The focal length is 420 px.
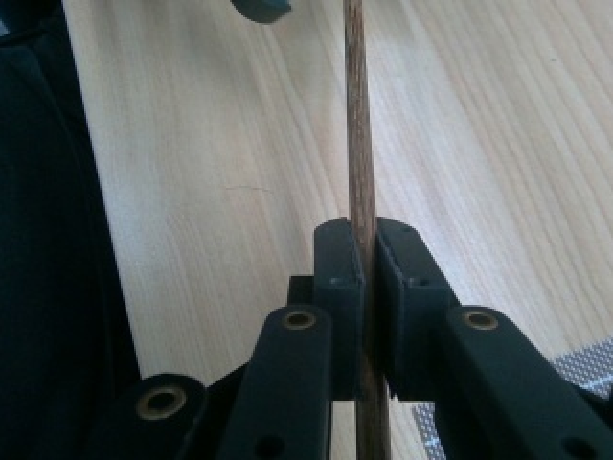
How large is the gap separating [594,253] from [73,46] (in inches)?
9.40

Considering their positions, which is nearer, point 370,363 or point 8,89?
point 370,363

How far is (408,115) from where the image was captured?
176mm

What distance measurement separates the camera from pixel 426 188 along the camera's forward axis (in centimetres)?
16.8

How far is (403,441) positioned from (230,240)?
0.315 ft

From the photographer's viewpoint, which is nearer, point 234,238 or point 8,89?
point 234,238

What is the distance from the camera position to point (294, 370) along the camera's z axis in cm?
6.1

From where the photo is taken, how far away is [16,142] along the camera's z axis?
19.4 cm

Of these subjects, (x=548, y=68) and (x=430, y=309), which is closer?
(x=430, y=309)

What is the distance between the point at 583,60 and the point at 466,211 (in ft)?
0.305

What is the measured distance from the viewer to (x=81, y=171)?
20.2 cm

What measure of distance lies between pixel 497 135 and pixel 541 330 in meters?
0.081

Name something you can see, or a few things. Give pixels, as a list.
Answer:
- chopstick [361, 183]

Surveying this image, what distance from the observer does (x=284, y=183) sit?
0.170m

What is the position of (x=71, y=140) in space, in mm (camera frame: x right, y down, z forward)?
(-117, -45, 213)

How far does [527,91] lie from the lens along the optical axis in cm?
17.8

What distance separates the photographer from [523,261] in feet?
0.522

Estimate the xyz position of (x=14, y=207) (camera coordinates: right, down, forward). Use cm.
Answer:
(-12.1, -0.9, 17.7)
